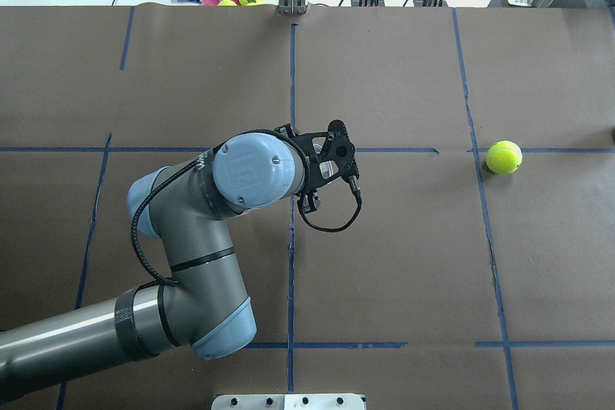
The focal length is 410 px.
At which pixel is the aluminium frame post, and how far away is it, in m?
(292, 0), 0.991 m
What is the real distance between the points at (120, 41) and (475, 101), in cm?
84.7
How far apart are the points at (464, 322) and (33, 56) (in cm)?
111.7
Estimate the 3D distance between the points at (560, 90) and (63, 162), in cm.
112.6
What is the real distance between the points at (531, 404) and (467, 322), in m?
0.17
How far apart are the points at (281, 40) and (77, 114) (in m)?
0.50
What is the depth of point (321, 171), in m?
0.55
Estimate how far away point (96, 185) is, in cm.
86.1
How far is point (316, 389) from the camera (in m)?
0.73
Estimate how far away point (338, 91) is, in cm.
95.2
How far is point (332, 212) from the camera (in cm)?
85.1
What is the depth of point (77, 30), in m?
1.01
